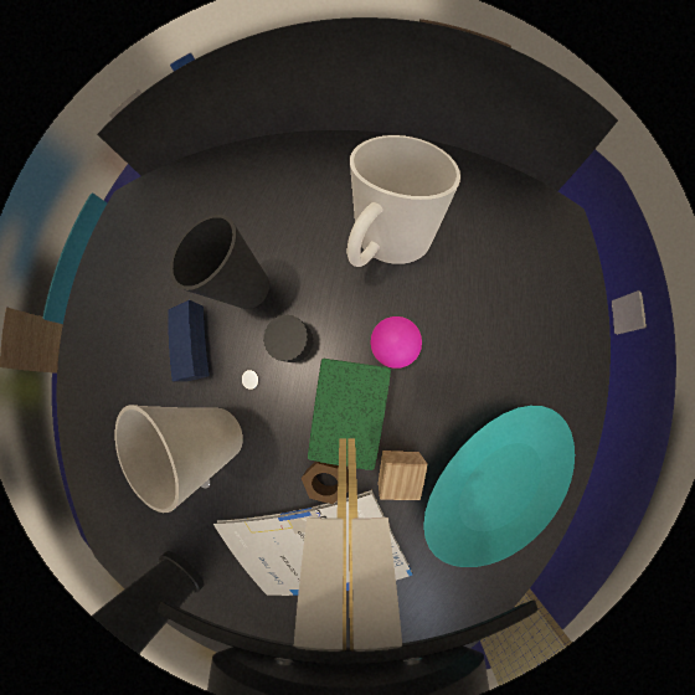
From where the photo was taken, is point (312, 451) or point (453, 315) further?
point (453, 315)

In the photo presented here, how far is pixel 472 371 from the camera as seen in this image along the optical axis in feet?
0.658

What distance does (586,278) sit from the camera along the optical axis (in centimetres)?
19.8

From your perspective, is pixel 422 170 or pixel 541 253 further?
pixel 541 253

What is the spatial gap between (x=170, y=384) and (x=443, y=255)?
0.350 meters

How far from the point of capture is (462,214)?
0.725 ft

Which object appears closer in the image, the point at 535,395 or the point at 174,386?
the point at 535,395

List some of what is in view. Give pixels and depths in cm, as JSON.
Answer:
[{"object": "ball", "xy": [396, 341], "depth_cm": 16.7}, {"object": "block", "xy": [401, 475], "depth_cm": 16.2}, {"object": "coin", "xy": [250, 379], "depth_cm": 21.4}, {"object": "cap", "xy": [288, 339], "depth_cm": 19.3}, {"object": "nut", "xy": [318, 487], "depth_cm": 18.9}, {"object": "cup", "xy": [185, 444], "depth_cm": 11.9}]

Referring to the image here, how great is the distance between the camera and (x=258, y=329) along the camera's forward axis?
0.726 ft

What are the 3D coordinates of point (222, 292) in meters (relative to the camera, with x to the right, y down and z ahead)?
(-0.097, -0.043, 0.159)

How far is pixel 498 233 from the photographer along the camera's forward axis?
0.215 m

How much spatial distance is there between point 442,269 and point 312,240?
14.1cm

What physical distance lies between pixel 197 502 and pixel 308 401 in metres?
0.212

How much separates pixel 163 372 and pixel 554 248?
546mm

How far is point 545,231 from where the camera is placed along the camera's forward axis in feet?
0.691

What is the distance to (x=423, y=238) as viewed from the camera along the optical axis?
0.577 ft

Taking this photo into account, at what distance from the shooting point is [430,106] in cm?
23.1

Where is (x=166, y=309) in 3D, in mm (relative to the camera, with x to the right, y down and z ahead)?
(-237, -50, 236)
